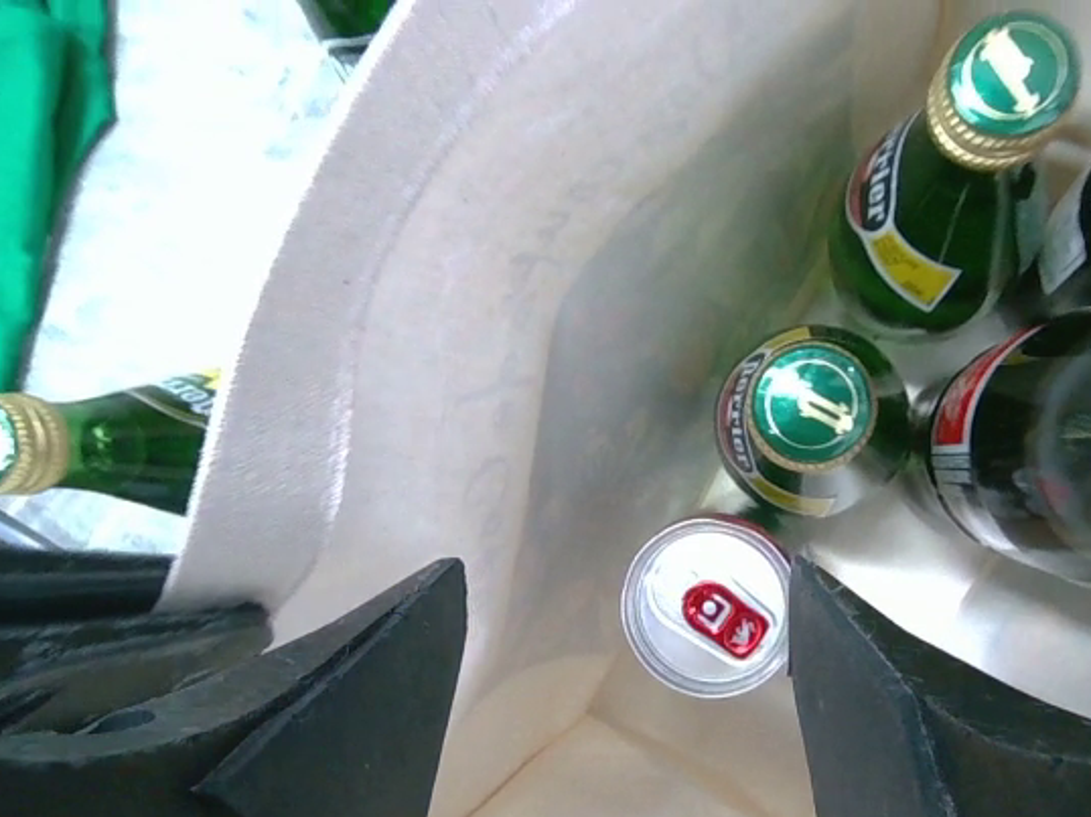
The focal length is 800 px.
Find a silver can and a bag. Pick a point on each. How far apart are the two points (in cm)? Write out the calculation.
Silver can: at (704, 592), depth ≈ 22.7 cm
Bag: at (475, 390), depth ≈ 18.0 cm
Offset across the image ≈ 7.6 cm
Depth offset = 22.7 − 18.0 = 4.7 cm
Total distance = √(offset across the image² + depth offset²) = √(7.6² + 4.7²) = 8.9 cm
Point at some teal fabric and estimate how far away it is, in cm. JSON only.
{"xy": [51, 110], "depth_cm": 40.1}
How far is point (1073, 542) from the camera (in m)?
0.149
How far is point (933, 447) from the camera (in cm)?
21.5
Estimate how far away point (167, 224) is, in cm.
41.4
